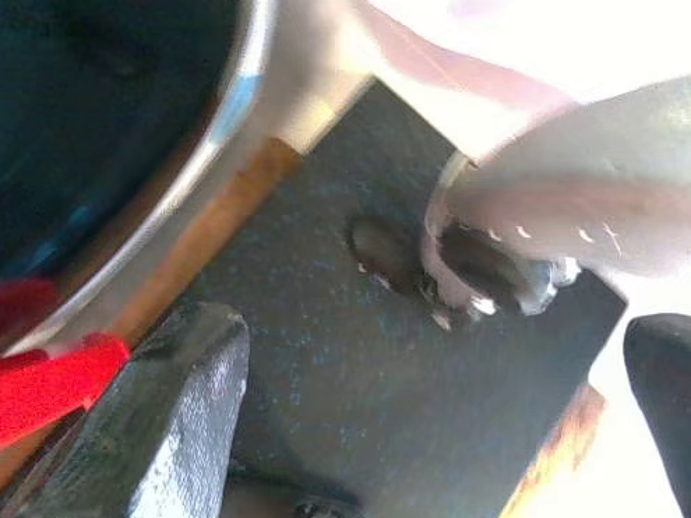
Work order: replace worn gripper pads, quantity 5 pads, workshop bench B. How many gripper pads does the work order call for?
The work order calls for 5 pads.

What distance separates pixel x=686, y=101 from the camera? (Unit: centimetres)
19.3 cm

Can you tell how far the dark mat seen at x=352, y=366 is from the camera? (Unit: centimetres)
70.2 cm

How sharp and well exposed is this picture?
Blurry, with overexposed bright areas

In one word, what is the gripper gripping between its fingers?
Nothing

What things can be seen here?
Dark flat panel, round metallic rim, red object, gripper fingers, pale shiny shape

